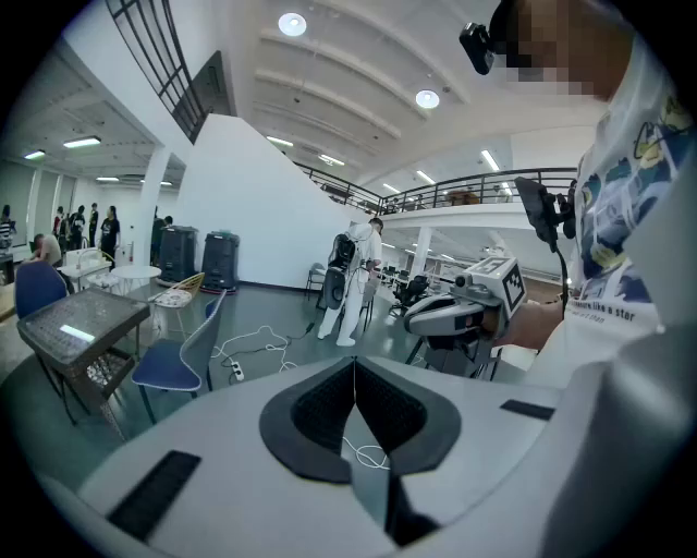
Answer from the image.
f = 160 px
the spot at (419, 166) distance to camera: 5.92 m
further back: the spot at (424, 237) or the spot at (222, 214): the spot at (424, 237)
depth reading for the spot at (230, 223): 2.95 m
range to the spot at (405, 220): 4.96 m
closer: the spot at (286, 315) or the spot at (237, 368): the spot at (237, 368)
